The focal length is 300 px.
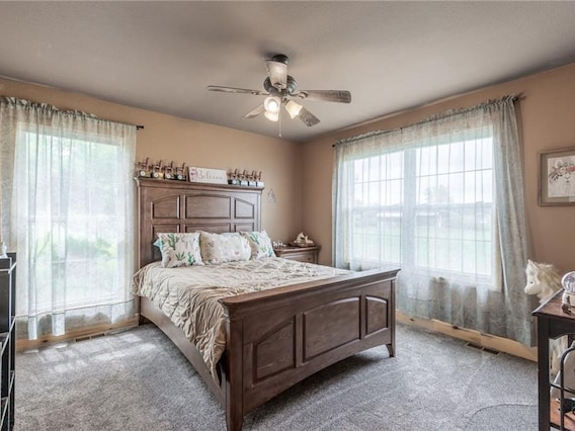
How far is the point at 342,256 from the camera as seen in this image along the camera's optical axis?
4.35 meters

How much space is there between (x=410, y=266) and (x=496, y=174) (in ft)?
4.34

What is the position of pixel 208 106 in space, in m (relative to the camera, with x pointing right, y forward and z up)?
(-0.93, 3.48, 1.27)

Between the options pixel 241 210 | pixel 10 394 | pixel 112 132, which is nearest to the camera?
pixel 10 394

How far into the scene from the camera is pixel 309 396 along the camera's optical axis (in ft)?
7.10

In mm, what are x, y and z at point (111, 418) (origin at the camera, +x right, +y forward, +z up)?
(-1125, 1896, -1298)

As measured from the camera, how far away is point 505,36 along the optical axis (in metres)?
2.14

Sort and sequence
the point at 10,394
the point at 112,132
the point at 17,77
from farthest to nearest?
the point at 112,132 > the point at 17,77 > the point at 10,394

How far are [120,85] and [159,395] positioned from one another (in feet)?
9.12

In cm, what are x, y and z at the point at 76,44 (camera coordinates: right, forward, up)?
(-156, 218, 127)

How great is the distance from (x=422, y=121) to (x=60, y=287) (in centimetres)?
428

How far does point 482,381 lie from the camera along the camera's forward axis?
2359 millimetres

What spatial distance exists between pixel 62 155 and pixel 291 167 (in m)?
3.12

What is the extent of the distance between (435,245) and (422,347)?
1084 millimetres

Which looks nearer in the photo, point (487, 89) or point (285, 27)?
point (285, 27)

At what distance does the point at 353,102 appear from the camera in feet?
11.1

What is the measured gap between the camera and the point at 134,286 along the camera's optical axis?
134 inches

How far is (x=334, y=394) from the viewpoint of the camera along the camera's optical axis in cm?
219

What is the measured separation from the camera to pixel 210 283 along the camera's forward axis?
2.43m

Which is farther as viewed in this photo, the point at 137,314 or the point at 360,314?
the point at 137,314

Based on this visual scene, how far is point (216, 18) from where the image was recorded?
75.4 inches

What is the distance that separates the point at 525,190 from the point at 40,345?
4.84 metres

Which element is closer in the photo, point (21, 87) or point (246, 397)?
point (246, 397)
